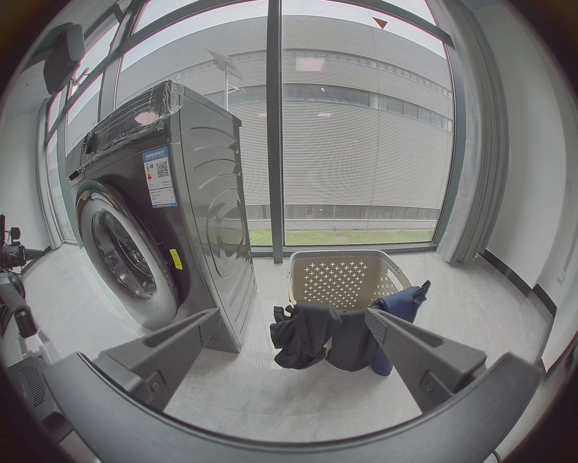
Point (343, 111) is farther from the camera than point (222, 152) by 394 mm.
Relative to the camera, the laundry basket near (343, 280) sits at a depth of 618 mm.
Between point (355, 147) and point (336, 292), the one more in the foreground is point (336, 292).
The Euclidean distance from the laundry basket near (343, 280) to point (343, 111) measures 975 mm.
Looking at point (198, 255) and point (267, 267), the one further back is point (267, 267).
